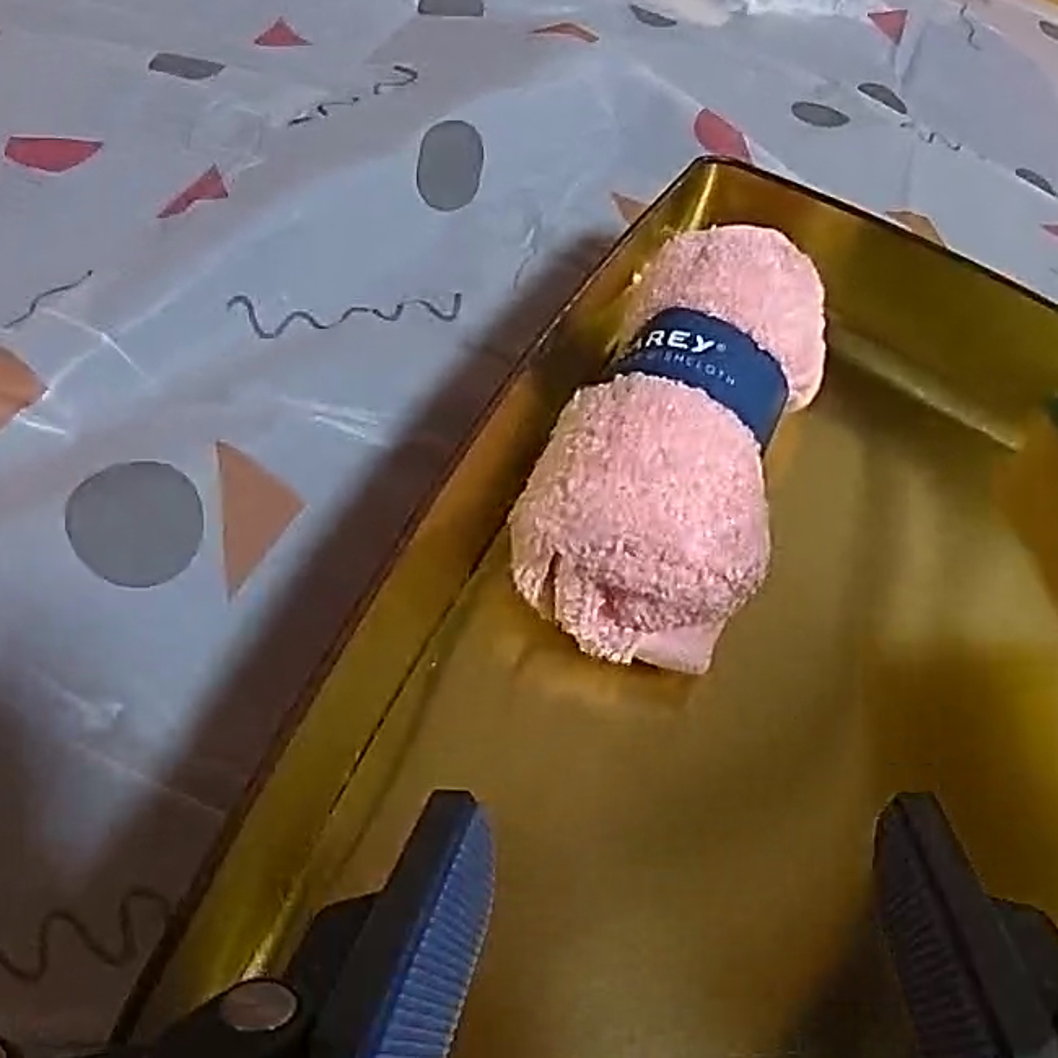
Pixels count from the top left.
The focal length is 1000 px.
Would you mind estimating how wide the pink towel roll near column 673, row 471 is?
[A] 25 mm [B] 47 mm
[B]
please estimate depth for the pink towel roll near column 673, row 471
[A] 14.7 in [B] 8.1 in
[B]
